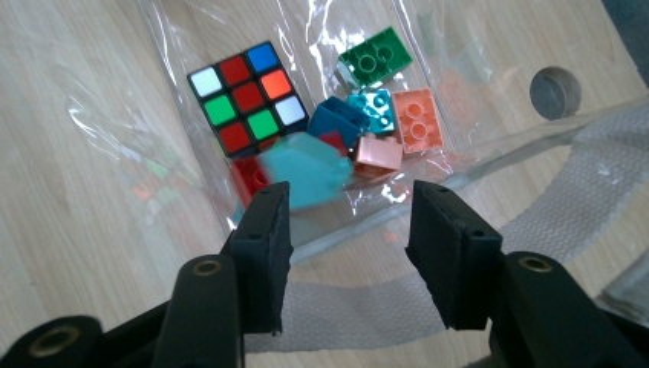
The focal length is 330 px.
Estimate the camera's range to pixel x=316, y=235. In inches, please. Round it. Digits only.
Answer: 10
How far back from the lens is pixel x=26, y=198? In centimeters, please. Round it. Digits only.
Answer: 23
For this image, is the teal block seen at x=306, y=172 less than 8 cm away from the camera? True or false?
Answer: false
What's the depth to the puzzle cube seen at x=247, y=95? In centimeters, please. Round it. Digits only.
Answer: 20
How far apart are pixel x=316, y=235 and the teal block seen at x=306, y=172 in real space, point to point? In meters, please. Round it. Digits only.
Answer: 0.08
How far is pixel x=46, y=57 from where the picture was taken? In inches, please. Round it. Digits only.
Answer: 9
